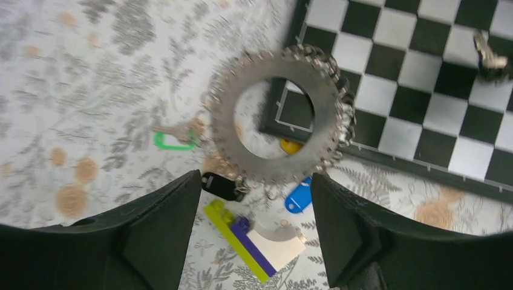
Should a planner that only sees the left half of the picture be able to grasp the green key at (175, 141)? yes
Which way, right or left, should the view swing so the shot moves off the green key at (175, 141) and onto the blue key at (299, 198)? right
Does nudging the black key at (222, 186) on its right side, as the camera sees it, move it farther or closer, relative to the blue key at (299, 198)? farther
